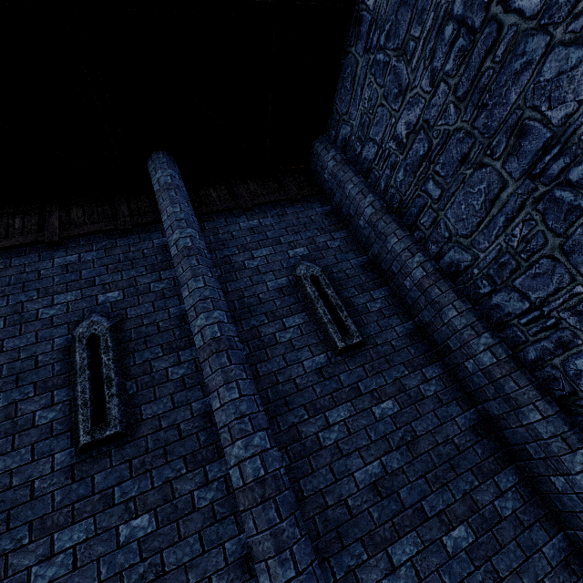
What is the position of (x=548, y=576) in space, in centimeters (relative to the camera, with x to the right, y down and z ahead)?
(283, 313, 321)

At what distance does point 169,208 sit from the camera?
179 inches

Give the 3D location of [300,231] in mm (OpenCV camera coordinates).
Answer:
(171, -1182, 5773)

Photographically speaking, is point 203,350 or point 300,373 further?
point 300,373

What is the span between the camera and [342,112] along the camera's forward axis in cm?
577

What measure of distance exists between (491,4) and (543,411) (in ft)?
14.9

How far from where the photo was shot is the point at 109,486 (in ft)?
10.4

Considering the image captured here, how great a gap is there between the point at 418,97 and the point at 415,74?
31 centimetres

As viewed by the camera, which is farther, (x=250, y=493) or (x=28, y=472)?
(x=28, y=472)

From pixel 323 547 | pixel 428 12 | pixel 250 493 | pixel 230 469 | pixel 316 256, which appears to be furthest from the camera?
pixel 316 256

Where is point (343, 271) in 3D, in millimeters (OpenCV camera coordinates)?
(957, -358, 5324)

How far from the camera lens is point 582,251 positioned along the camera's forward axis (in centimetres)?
290

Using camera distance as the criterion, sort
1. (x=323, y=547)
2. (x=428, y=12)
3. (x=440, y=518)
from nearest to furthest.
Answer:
(x=323, y=547) < (x=440, y=518) < (x=428, y=12)

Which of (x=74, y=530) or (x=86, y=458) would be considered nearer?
(x=74, y=530)

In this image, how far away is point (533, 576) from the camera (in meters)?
3.19

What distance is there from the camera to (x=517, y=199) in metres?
3.31

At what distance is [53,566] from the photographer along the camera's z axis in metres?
2.78

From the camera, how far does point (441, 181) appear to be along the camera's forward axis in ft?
13.6

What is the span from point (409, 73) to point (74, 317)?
594cm

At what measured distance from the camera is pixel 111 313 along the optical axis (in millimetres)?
4301

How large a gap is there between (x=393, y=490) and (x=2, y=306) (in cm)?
580

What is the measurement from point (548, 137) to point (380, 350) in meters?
3.16

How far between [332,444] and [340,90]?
20.2 ft
